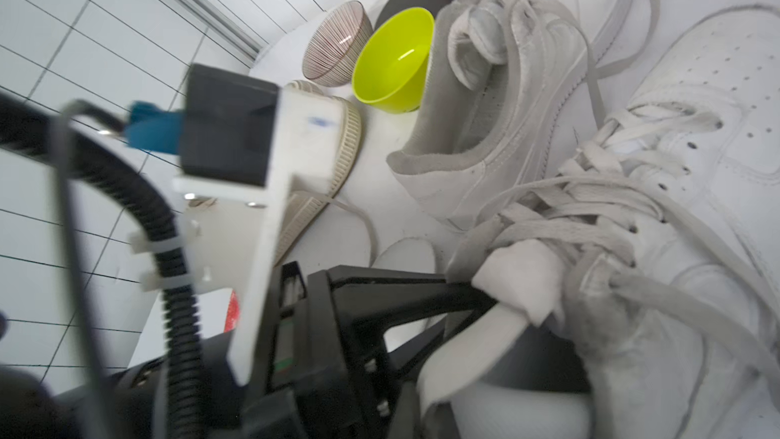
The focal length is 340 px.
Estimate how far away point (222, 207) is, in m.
0.11
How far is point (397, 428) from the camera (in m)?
0.08
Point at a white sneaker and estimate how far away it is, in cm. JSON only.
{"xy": [508, 54], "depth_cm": 20.6}
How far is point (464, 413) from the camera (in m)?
0.09
